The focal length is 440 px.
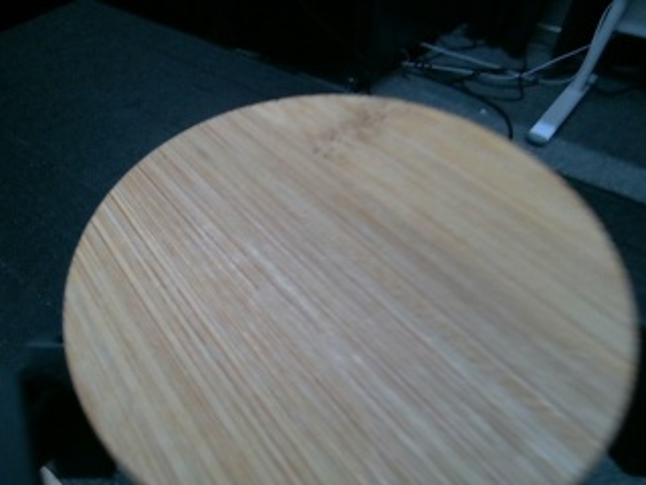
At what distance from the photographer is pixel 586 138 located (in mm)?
1486

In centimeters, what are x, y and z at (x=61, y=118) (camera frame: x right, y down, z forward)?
(-34.5, -16.4, 56.1)

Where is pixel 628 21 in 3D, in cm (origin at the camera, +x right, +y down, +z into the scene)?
(98.0, -71.1, 144.7)

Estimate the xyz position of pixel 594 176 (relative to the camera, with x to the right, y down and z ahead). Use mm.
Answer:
(826, -200, 1370)

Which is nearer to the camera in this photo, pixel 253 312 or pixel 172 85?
pixel 253 312

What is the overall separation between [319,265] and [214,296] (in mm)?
17

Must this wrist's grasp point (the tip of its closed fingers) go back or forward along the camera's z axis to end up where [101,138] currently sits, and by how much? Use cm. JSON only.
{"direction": "forward", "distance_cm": 42.3}

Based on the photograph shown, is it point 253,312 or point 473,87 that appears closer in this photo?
point 253,312

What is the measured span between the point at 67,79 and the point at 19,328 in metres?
0.411

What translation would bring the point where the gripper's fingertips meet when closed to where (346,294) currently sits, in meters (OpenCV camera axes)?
(0.000, 0.001, -0.045)

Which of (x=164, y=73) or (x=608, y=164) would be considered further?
(x=608, y=164)

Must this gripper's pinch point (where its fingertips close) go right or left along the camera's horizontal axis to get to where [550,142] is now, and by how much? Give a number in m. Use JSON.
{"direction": "right", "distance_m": 0.740}

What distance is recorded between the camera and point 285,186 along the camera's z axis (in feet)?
0.267

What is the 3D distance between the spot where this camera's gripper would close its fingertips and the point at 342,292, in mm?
45

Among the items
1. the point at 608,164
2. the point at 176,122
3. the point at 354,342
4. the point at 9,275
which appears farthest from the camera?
the point at 608,164

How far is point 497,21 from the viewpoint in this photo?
177.8cm

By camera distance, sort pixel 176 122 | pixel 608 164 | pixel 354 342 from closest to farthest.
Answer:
pixel 354 342
pixel 176 122
pixel 608 164

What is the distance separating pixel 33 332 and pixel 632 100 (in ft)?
6.459

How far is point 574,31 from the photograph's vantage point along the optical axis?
1682mm

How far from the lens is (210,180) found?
0.083 m

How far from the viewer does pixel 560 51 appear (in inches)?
68.26

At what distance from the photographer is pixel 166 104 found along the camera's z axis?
1.919 feet

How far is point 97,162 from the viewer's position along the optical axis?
1.664 feet

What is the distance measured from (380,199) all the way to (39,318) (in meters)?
0.406

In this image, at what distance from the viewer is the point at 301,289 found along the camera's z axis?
0.068 meters

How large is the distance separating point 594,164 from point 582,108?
310mm

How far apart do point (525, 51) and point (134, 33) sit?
5.360 feet
